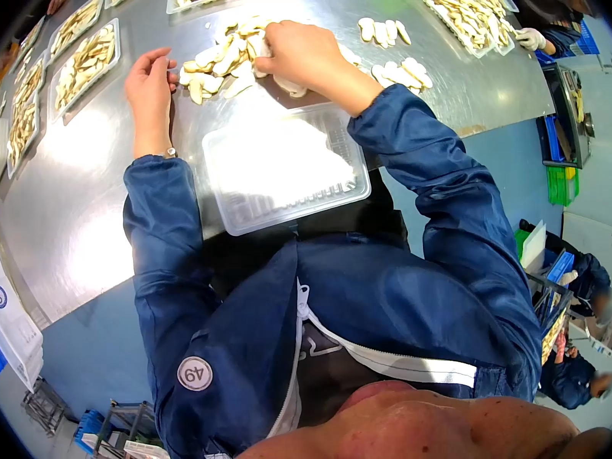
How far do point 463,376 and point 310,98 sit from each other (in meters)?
0.373

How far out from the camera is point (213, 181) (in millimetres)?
302

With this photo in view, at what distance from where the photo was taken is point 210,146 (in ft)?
0.948

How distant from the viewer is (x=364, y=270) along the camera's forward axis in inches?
7.76

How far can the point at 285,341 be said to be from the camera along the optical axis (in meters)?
0.162

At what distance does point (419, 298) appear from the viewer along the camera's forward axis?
16.8 centimetres

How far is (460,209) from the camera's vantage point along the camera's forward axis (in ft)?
0.688

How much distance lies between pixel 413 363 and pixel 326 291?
0.316 ft

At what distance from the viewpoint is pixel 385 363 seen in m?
0.122

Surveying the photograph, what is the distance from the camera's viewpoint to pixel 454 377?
104mm

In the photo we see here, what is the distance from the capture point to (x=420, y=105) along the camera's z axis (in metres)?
0.222

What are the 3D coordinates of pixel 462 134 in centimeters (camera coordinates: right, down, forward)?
(30.5, -18.9, 35.7)

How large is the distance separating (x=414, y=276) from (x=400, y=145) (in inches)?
5.66

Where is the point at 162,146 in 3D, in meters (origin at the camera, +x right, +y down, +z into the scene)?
(-0.187, -0.108, 0.249)

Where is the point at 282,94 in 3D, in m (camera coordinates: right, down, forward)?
(-0.036, -0.198, 0.303)
